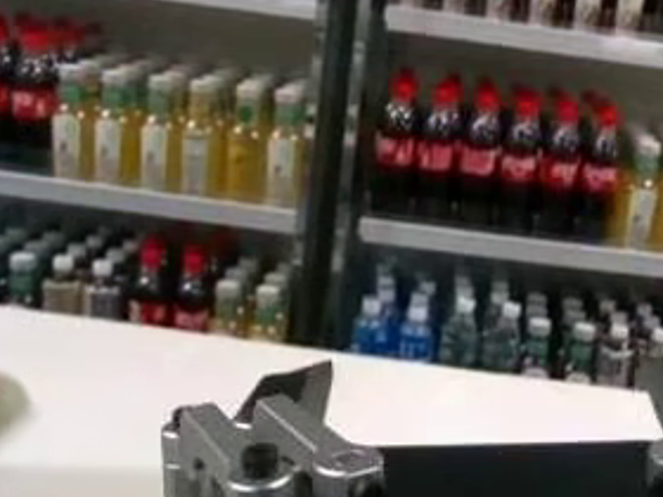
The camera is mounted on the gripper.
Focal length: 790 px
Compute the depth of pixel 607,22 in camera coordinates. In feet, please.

Roughly 4.2 ft

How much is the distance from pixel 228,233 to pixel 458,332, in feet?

Roughly 1.7 ft

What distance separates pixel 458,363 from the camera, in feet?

Roughly 4.5 ft

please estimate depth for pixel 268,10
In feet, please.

Roughly 4.3 ft

